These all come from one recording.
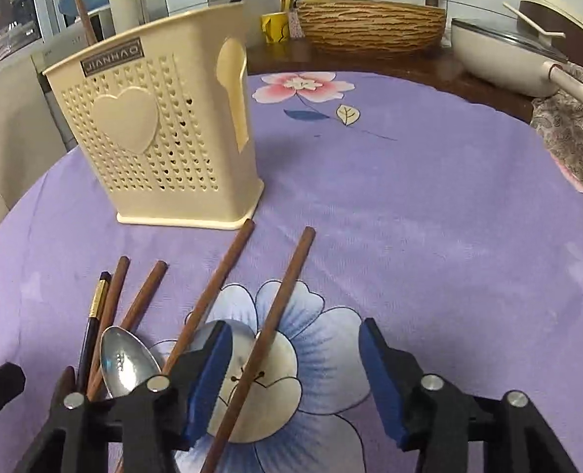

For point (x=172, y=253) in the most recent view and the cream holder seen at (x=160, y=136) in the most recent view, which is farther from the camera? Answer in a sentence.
In terms of distance to the camera, between point (x=172, y=253) in the most recent view and the cream holder seen at (x=160, y=136) in the most recent view the larger belongs to point (x=172, y=253) in the most recent view.
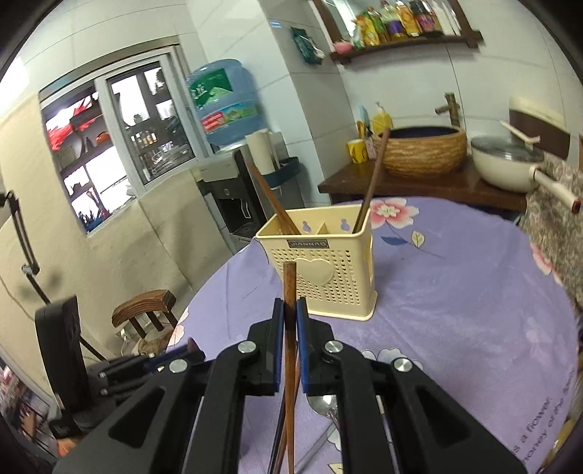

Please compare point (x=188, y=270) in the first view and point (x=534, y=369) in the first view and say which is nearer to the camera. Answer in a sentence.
Of point (x=188, y=270) in the first view and point (x=534, y=369) in the first view, the shallower in depth is point (x=534, y=369) in the first view.
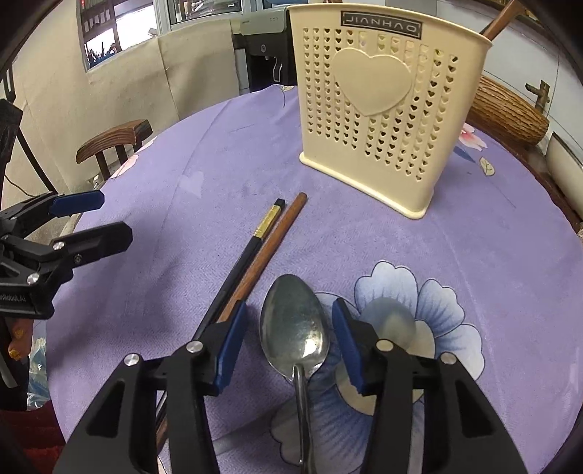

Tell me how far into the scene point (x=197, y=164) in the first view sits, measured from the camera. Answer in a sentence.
Point (x=197, y=164) in the first view has a depth from the camera of 7.5 inches.
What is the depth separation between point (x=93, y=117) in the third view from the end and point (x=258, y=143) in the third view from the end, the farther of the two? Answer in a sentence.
Compared with point (x=93, y=117) in the third view from the end, point (x=258, y=143) in the third view from the end is farther from the lens by 5.9 inches.
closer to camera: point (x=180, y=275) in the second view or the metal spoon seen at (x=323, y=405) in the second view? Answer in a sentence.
For point (x=180, y=275) in the second view versus the metal spoon seen at (x=323, y=405) in the second view, closer to the camera is the metal spoon seen at (x=323, y=405) in the second view.
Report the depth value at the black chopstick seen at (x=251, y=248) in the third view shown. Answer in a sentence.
The black chopstick seen at (x=251, y=248) in the third view shown has a depth from the camera of 5.9 inches.
